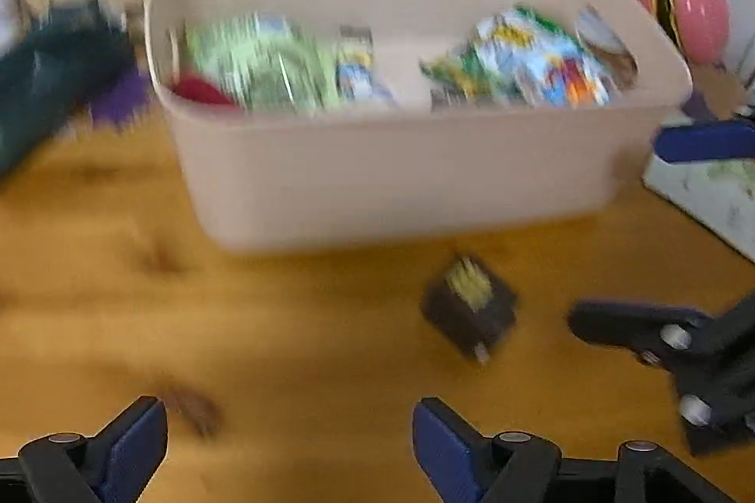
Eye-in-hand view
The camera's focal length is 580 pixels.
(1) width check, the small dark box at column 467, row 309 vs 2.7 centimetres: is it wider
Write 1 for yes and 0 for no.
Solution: 1
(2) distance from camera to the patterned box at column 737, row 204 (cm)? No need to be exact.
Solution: 36 centimetres
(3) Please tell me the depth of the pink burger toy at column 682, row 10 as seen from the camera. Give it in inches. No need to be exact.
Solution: 14 inches
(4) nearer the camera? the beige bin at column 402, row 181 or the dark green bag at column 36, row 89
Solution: the beige bin
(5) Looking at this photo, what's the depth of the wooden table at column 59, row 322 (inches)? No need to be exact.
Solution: 12 inches
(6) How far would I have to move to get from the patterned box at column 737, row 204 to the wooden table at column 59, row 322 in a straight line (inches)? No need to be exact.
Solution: 20 inches
